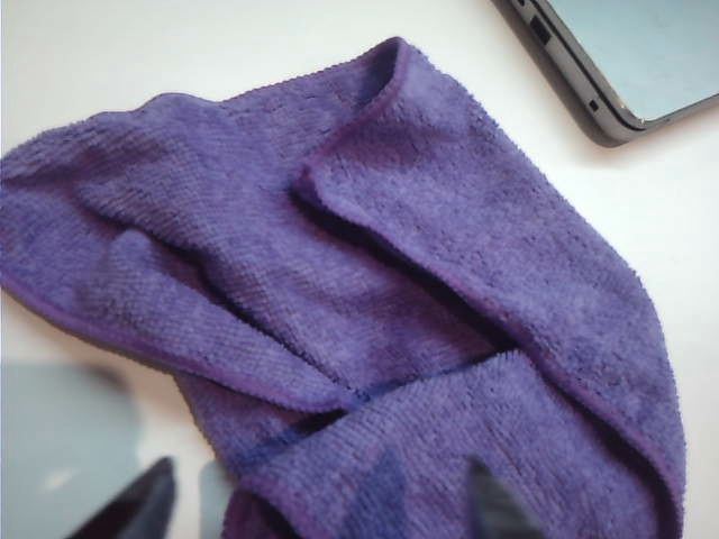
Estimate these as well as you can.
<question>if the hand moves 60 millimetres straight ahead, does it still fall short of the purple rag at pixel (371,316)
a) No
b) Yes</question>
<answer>b</answer>
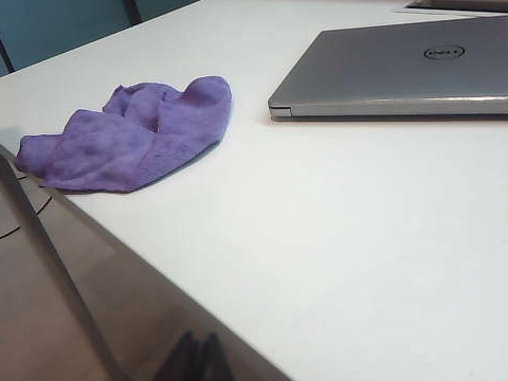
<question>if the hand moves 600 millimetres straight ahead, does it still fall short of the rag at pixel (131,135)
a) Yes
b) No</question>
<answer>b</answer>
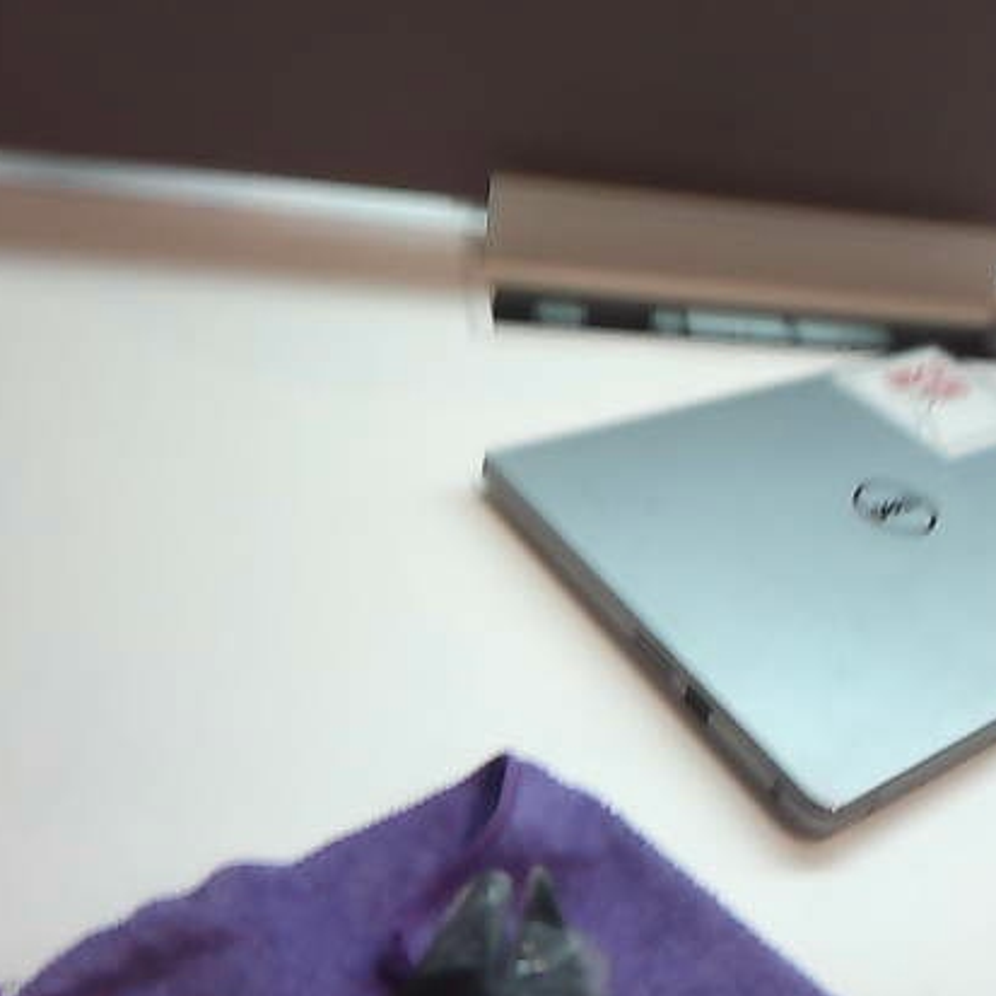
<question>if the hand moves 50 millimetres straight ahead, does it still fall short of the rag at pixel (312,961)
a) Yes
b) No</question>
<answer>a</answer>
